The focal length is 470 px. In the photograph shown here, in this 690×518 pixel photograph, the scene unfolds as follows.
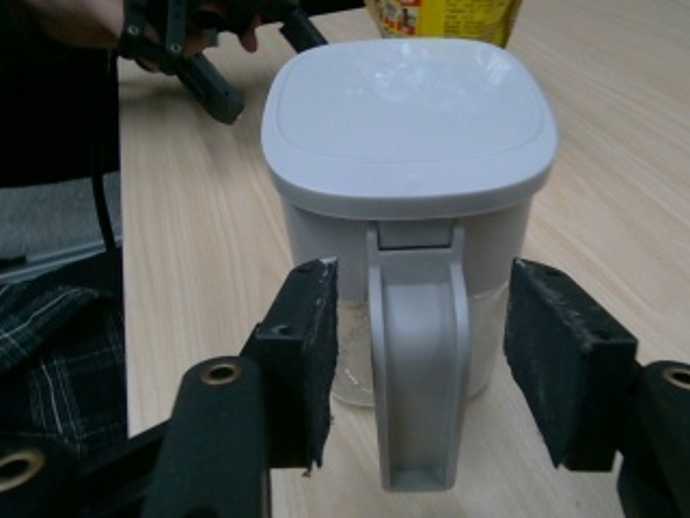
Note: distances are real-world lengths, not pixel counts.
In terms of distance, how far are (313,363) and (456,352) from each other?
0.043 meters

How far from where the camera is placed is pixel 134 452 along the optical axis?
0.068m

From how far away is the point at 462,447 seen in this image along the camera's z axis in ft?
0.561

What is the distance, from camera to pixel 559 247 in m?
0.239

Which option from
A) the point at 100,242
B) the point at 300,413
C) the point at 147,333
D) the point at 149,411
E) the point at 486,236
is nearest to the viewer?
the point at 300,413

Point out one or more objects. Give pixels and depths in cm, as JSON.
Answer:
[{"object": "grey handle", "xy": [417, 357], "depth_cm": 11.6}]

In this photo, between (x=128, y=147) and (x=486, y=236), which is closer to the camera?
(x=486, y=236)

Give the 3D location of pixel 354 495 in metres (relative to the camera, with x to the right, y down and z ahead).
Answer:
(0.004, 0.082, 0.163)

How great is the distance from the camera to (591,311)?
0.238ft

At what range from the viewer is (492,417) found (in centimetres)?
17.8

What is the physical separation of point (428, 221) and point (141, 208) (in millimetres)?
227

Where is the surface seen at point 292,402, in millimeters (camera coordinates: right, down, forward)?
(-8, 22, 73)

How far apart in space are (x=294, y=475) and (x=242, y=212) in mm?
158

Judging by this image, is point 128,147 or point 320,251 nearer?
point 320,251

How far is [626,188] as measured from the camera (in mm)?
268

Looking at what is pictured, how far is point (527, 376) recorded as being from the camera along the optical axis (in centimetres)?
8.7

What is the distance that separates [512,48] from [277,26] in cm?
24.4

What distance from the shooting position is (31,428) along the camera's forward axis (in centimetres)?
29.6
